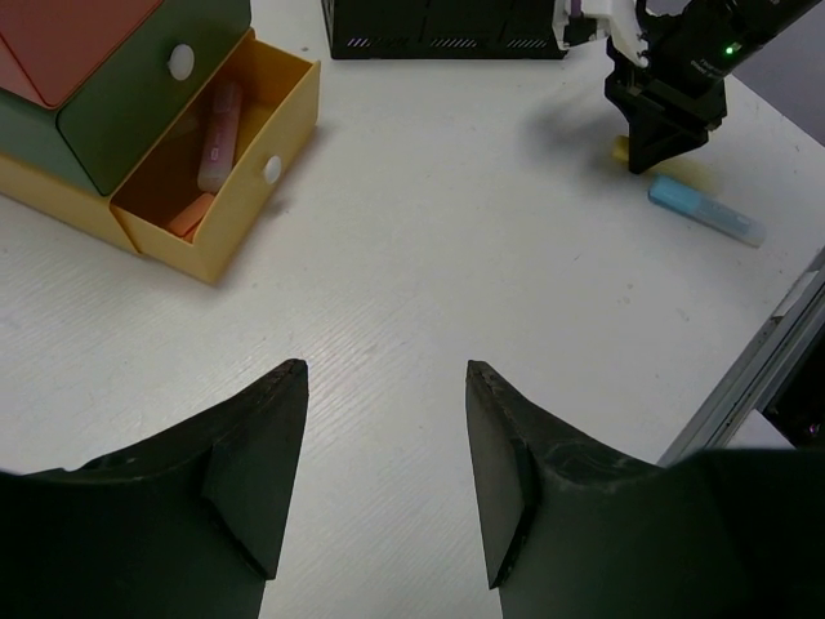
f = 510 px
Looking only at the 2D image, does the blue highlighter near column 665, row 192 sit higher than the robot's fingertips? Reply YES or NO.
YES.

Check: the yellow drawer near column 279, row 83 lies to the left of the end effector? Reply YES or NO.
YES.

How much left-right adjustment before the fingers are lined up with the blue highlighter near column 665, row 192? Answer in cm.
right: 25.1

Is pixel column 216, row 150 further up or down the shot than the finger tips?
Up.

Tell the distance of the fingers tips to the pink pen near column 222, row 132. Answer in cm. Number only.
32.9

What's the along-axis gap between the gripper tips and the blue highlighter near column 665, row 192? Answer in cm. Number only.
30.8

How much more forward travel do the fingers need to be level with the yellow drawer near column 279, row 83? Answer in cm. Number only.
33.7

